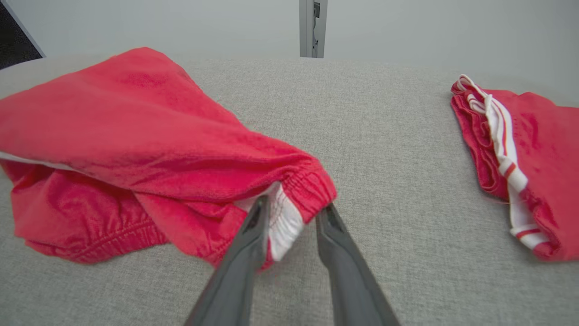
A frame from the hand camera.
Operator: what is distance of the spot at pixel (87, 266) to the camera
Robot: Around 13.6 cm.
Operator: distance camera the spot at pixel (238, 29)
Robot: Its depth is about 60.1 cm.
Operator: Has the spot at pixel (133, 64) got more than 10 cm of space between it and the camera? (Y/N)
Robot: Y.
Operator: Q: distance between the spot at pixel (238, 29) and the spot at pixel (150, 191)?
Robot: Looks like 65.1 cm.
